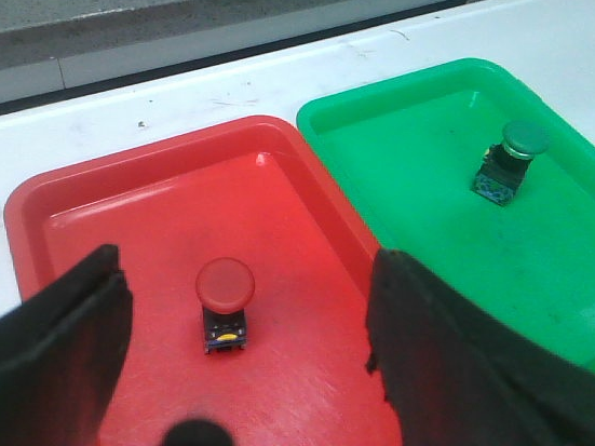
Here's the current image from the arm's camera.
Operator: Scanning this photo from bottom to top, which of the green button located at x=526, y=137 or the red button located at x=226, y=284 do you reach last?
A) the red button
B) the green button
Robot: B
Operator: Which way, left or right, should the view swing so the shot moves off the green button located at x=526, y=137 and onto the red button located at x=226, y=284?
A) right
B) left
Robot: B
